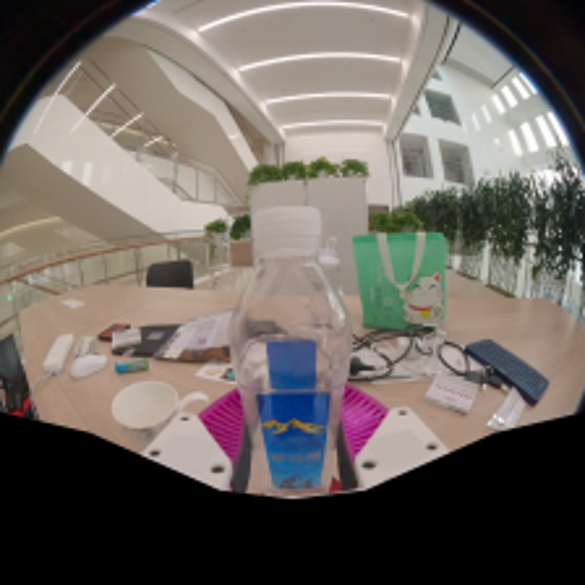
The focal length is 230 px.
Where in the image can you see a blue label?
(293,393)

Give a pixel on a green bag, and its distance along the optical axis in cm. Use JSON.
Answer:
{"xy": [400, 278], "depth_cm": 53.1}

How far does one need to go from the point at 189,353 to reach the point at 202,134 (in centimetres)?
630.2

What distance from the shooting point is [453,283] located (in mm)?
3078

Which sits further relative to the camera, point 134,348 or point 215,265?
point 215,265

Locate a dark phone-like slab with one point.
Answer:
(507, 372)

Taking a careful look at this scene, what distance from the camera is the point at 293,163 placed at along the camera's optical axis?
2.860m

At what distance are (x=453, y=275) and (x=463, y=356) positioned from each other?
3894mm

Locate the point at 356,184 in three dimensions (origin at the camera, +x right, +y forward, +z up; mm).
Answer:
(818, 2676, 1396)

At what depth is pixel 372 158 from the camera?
6487mm

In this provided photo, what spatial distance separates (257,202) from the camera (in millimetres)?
2954

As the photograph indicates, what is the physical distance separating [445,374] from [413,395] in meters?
0.084

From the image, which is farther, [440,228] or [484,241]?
[440,228]

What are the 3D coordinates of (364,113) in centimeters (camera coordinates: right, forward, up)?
(231.7, 548.2, 583.2)

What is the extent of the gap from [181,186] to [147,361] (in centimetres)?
531.5

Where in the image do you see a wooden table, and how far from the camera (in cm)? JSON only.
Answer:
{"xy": [158, 309], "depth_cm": 81.6}

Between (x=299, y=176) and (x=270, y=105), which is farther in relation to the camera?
(x=270, y=105)

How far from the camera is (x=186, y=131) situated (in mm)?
4305

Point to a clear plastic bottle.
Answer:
(291, 340)

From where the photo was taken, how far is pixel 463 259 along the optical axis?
10.285ft

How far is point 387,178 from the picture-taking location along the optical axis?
6.538m

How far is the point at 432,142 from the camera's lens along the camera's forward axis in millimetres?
4971
